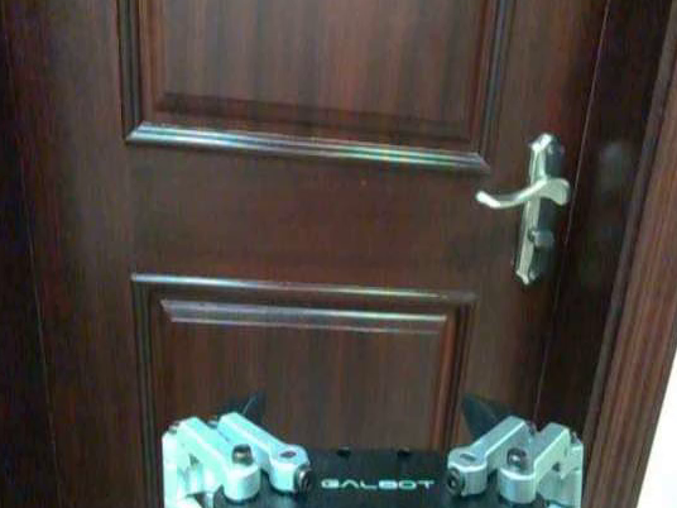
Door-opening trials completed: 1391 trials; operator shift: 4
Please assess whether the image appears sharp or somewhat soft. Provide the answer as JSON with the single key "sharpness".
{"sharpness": "somewhat soft"}
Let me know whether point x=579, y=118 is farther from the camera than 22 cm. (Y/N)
Y
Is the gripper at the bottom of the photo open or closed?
The gripper is open.
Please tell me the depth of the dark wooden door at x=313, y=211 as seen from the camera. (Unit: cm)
52.0
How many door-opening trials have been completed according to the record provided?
According to the record, 1391 trials have been completed.
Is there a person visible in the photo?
No, there is not.
